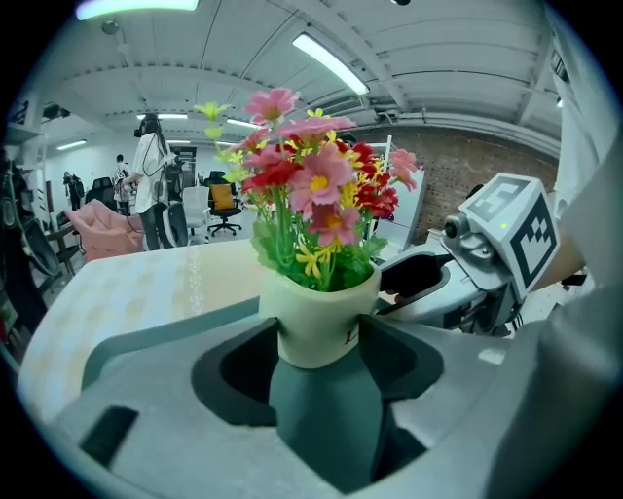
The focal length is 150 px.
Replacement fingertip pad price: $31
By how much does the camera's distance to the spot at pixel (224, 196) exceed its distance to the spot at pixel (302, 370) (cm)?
~228.9 centimeters
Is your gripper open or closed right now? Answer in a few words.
Closed around an object.
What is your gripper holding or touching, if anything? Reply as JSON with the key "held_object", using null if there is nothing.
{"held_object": "cream pot of flowers"}
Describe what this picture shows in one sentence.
A gripper holds a cream pot of pink, red and yellow flowers beside a table with a pale checked cloth, with a second gripper device bearing black-and-white markers on the right and people and chairs in the room behind.
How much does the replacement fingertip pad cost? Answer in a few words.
$31
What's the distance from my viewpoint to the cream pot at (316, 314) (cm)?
~8.0 centimeters
